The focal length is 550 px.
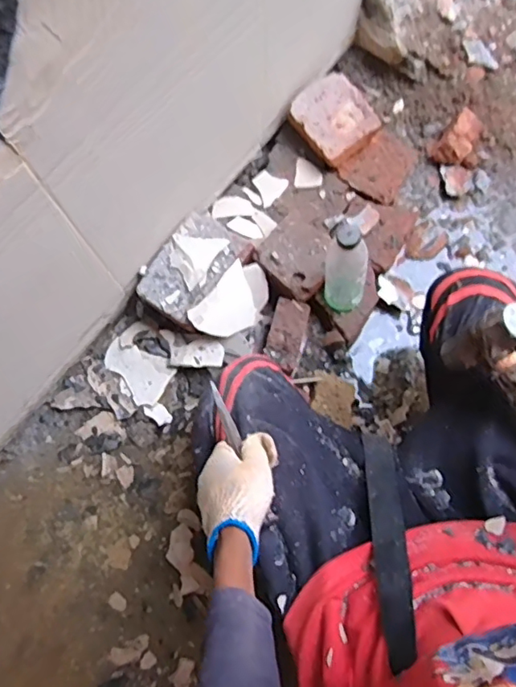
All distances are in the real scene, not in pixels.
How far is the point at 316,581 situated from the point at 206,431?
234mm

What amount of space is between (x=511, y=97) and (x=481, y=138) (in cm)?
8.6

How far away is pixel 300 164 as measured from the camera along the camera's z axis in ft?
2.893

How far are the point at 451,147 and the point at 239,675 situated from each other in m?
0.807

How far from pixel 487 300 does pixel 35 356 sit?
22.59 inches

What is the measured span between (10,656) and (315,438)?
1.735 feet

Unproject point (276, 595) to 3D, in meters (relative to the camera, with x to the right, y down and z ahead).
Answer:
(0.018, 0.252, 0.547)

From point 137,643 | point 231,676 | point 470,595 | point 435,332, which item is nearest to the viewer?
point 231,676

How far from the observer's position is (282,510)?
1.897 feet

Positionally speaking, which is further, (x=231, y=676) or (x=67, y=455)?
(x=67, y=455)

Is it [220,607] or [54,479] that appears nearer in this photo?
[220,607]

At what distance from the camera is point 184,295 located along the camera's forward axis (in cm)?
78.8

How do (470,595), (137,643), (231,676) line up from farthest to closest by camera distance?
(137,643) → (470,595) → (231,676)

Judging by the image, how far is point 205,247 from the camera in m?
0.798

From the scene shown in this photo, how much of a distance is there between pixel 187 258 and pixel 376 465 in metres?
0.395

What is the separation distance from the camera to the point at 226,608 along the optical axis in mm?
445

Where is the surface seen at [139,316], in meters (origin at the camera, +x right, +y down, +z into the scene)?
(-0.187, -0.043, 0.862)

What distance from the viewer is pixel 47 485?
32.09 inches

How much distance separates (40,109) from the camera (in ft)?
1.538

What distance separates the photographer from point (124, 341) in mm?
848

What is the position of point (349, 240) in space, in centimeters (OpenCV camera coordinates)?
(10.9, -12.3, 65.5)

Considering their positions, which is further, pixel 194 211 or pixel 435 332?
pixel 194 211

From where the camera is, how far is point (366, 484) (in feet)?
1.941
